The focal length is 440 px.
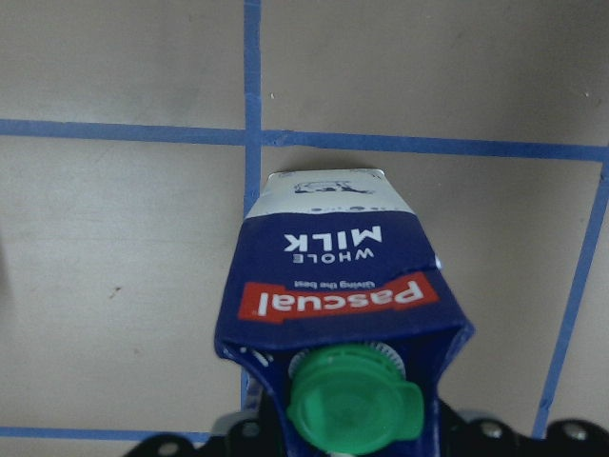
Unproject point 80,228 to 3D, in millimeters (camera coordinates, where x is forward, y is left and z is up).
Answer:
(296, 151, 0)

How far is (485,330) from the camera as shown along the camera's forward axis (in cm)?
33.0

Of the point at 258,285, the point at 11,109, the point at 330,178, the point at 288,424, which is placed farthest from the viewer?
the point at 11,109

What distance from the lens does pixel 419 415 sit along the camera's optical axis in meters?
0.114

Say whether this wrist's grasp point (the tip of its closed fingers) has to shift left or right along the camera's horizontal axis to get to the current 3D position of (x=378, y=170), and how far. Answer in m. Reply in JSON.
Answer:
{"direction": "right", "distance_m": 0.034}

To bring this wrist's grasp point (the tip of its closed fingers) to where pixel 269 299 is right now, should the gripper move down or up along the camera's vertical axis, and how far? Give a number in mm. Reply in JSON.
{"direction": "up", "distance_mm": 36}

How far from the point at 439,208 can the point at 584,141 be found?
0.334ft

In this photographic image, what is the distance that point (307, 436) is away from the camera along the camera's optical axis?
0.363ft

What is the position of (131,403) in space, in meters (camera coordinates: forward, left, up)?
(0.342, 0.135, -0.135)

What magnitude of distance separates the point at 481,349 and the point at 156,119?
0.928 feet

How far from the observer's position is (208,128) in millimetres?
278

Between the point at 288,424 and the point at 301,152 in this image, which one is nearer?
the point at 288,424

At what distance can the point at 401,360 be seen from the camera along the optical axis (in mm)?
124

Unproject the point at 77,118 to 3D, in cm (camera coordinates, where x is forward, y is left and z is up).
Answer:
(27.4, 14.2, 6.8)

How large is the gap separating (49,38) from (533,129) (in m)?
0.301

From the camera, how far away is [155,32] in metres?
0.260

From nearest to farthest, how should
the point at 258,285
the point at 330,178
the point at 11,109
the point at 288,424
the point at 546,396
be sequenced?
the point at 288,424
the point at 258,285
the point at 330,178
the point at 11,109
the point at 546,396

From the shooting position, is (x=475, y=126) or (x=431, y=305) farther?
(x=475, y=126)

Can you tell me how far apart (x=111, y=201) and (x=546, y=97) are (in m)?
0.287

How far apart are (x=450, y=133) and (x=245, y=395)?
9.56 inches

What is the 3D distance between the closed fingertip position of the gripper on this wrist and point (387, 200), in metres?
0.087

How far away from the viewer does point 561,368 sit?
0.342 meters

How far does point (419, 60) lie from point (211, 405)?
0.945ft

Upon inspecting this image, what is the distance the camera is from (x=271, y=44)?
10.38 inches

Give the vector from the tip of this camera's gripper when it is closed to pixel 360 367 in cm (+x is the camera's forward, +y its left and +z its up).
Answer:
(-4.6, -0.2, 2.2)

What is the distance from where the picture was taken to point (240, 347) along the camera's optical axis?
123 millimetres

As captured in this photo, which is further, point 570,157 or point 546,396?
point 546,396
